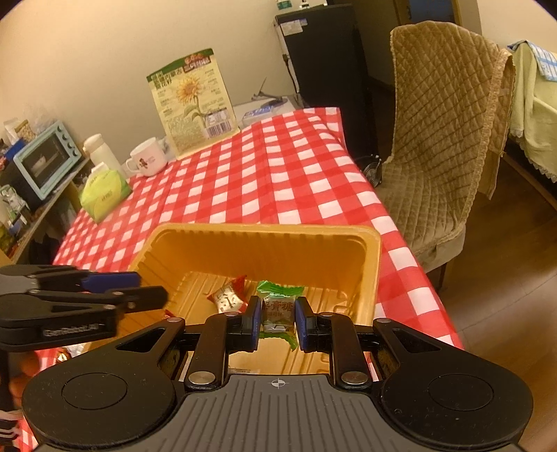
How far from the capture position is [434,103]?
56.3cm

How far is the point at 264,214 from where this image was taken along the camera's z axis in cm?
37.1

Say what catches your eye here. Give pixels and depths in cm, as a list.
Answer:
- green candy (279,311): 13.3 cm

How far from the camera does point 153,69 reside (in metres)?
0.983

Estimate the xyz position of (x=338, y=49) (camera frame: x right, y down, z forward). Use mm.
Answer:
(228, -724, 772)

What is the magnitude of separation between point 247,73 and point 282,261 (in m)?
1.182

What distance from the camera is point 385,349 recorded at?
7.3 centimetres

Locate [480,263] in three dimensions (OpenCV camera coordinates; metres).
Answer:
(0.930, 0.106, 0.928)

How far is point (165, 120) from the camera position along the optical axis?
59.2cm

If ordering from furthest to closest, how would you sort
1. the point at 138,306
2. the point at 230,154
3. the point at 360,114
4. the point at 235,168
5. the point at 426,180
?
the point at 360,114
the point at 426,180
the point at 230,154
the point at 235,168
the point at 138,306

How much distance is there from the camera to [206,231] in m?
0.281

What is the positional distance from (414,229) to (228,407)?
759 mm

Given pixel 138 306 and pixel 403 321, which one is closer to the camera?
pixel 138 306

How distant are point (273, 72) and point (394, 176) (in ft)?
2.548

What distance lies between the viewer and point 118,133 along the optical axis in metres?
1.192

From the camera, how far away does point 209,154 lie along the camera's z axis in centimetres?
59.9

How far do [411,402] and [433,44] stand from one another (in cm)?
78.8

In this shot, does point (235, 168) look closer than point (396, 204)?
Yes
